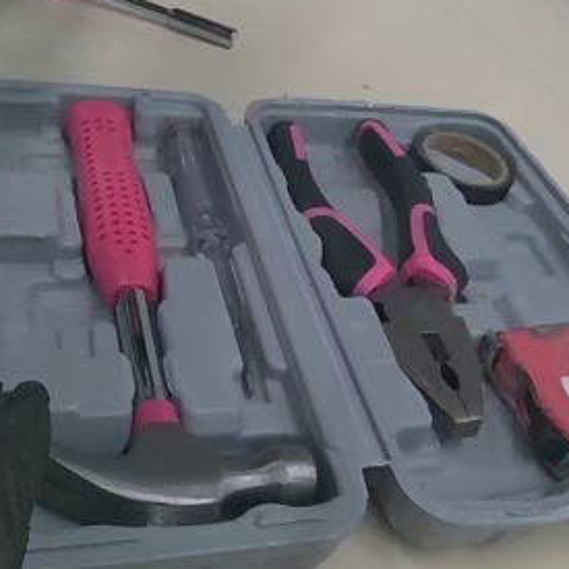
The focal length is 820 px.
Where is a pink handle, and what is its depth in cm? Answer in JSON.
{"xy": [121, 245], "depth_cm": 24.2}
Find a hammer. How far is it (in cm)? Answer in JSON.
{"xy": [170, 476], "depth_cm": 18.9}
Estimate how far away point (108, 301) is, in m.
0.234
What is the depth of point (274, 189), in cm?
28.6
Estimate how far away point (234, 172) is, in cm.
28.2
